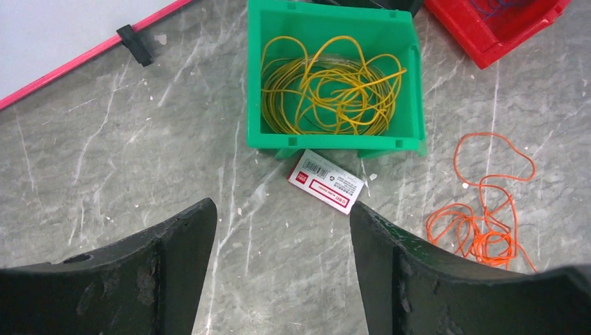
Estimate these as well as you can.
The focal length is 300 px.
The Euclidean distance from the gripper fingertips to the small red-and-white box at 318,177 is 15 centimeters.
Lining my fingers up with the whiteboard at 56,33 takes a sideways move of 19 centimeters to the left.
Along where the gripper points, the separation between its tips and the whiteboard at 56,33 is 16 centimeters.
